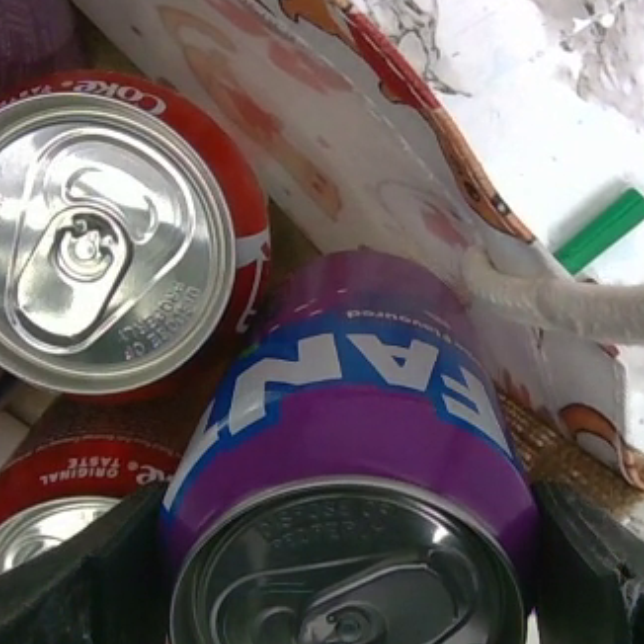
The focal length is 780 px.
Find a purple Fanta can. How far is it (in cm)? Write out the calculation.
Position in the image: (352, 520)
Edge pixels: (164, 506), (534, 506)
Apparent span = 534 - 164 = 370 px
True span ≈ 5.7 cm
Distance from the camera = focal length × true span / apparent span = 780 × 5.7 / 370 = 12.0 cm
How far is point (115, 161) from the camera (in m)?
0.137
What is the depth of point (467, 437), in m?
0.121
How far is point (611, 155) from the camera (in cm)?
27.3
